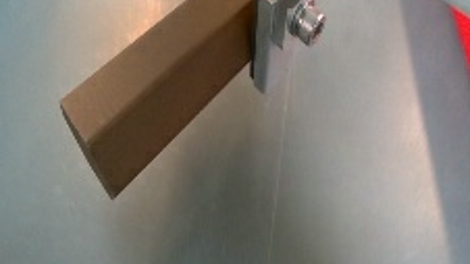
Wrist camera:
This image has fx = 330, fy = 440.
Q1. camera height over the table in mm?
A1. It's 147 millimetres up.

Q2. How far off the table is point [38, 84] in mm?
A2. Its height is 0 millimetres.

